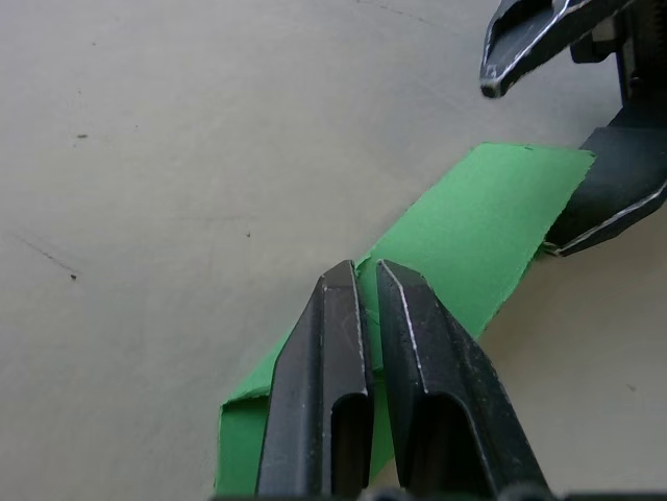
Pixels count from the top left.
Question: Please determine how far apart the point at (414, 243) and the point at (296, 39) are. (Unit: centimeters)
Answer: 9.3 cm

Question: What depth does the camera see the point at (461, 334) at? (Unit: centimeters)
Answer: 7.0 cm

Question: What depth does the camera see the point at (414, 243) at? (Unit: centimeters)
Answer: 11.4 cm

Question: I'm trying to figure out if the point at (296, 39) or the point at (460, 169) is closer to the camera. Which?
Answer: The point at (460, 169)

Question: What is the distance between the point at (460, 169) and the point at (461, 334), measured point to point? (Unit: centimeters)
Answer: 7.6 cm

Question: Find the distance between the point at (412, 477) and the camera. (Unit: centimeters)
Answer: 6.6 cm

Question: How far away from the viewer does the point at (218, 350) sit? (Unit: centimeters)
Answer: 9.6 cm

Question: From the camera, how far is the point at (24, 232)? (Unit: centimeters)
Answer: 10.4 cm

